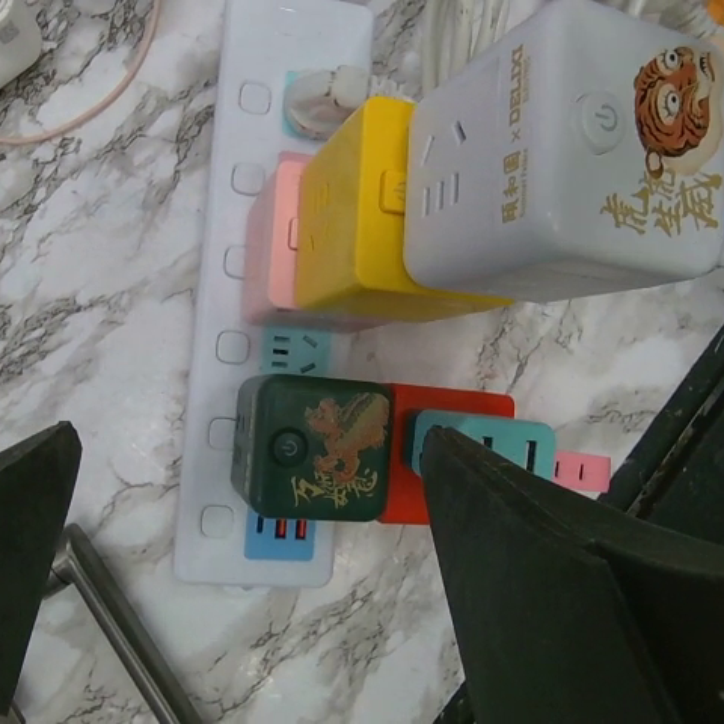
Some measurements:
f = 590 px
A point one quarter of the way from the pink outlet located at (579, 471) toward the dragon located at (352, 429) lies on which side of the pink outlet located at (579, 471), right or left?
left
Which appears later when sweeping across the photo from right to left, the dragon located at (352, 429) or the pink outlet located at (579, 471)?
the dragon
